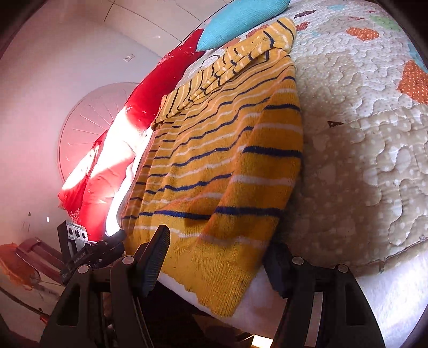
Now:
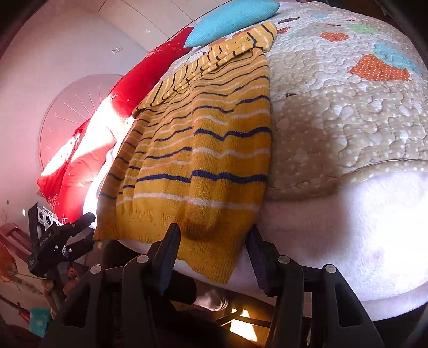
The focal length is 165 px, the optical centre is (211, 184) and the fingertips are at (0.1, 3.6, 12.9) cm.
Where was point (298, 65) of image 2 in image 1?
[335, 75]
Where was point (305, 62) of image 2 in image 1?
[342, 71]
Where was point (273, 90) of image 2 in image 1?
[310, 113]
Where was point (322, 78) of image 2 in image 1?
[370, 98]
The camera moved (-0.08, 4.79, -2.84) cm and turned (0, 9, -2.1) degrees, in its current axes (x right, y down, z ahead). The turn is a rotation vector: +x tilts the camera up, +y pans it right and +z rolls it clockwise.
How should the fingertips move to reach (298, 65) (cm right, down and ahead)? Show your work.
In image 1: (335, 75)
Lens distortion: too large to triangulate
Estimated depth ≈ 14.9 cm
Right of the camera ≈ 11.2 cm
Down from the camera ≈ -15.4 cm
Offset = (right, down, depth) − fingertips = (11.2, -15.4, 14.9) − (0.1, 3.6, 12.9) = (11.1, -19.0, 2.0) cm
Is that point where the fingertips would close? no
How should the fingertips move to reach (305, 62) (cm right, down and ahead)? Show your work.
In image 1: (342, 71)
Lens distortion: too large to triangulate
Estimated depth ≈ 14.3 cm
Right of the camera ≈ 12.1 cm
Down from the camera ≈ -15.8 cm
Offset = (right, down, depth) − fingertips = (12.1, -15.8, 14.3) − (0.1, 3.6, 12.9) = (12.0, -19.4, 1.4) cm
Is that point where the fingertips would close? no
